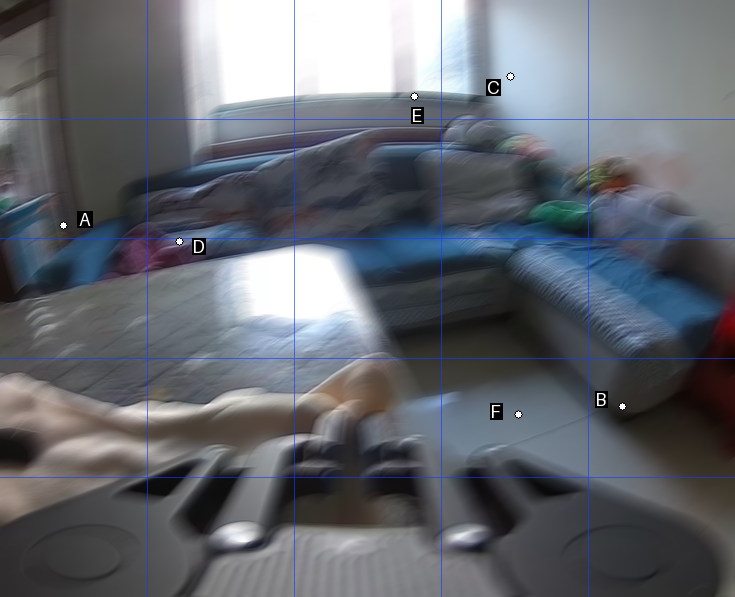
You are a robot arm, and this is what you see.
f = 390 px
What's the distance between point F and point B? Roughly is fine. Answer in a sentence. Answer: Measured in 3D, the distance from point F to point B is 0.4 metres.
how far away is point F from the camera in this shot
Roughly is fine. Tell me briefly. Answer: Point F appears at a camera distance of 1.2 metres.
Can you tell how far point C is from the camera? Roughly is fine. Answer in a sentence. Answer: Along the camera's viewing axis, point C is 2.4 metres out.
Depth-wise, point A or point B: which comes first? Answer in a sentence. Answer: Between point A and point B, the one that comes first in depth is point B.
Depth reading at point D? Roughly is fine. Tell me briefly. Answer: Point D is at a depth of 1.5 metres.
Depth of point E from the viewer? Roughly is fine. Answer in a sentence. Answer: The distance between the lens and point E is 2.7 metres.
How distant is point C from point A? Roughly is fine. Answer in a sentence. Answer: The estimated distance from point C to point A is 4.5 metres.
